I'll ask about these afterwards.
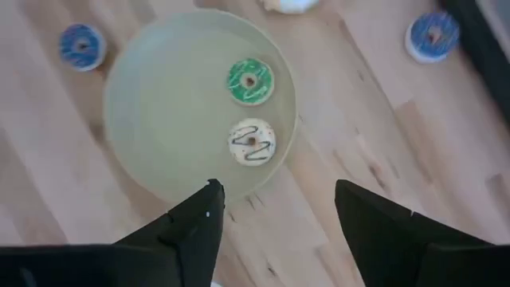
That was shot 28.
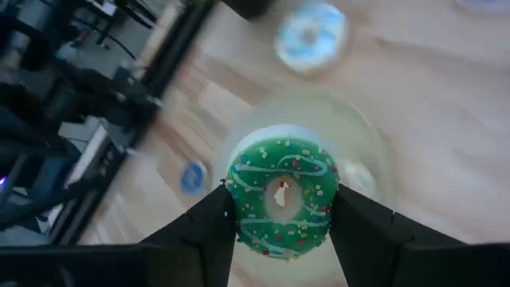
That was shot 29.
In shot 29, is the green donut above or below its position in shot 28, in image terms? below
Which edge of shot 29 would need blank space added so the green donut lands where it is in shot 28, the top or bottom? bottom
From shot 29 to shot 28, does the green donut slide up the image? yes
